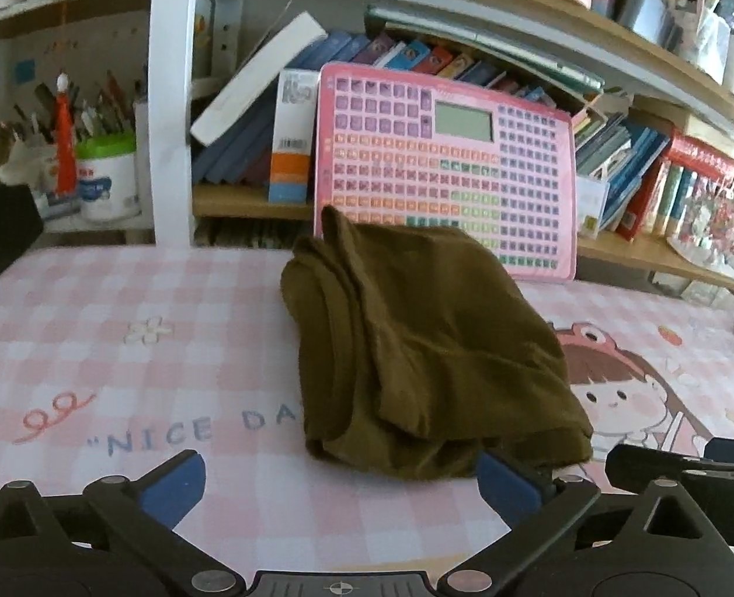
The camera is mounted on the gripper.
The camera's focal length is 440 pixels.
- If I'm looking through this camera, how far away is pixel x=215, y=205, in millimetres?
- 432mm
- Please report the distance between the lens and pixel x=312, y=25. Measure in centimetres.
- 35.7cm
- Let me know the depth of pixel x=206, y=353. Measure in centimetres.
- 28.3cm
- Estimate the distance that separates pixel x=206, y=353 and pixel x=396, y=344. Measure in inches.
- 5.3in
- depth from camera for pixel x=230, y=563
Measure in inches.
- 6.3in
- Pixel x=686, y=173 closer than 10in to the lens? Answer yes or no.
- No
